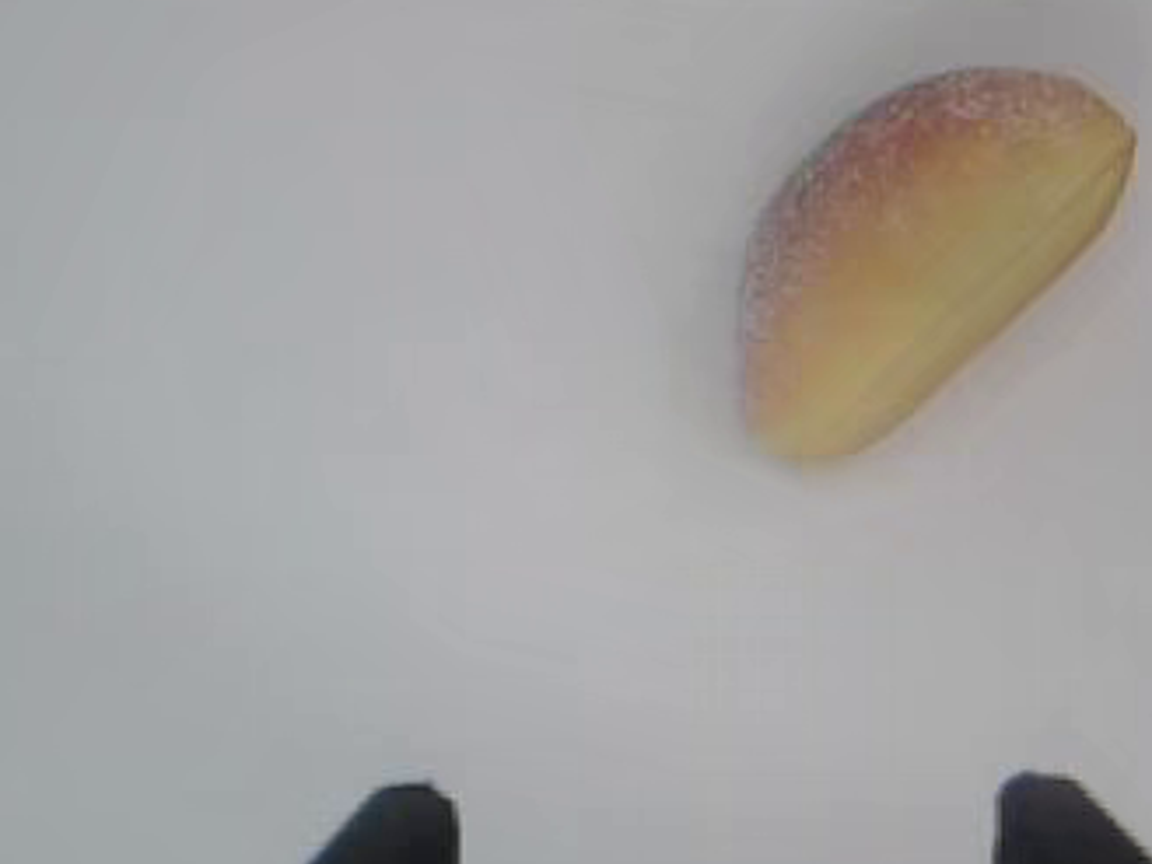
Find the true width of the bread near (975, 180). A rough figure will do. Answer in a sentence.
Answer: The bread near (975, 180) has a width of 6 cm.
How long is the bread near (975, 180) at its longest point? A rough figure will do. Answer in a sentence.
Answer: From one end to the other, the bread near (975, 180) is roughly 11 cm.
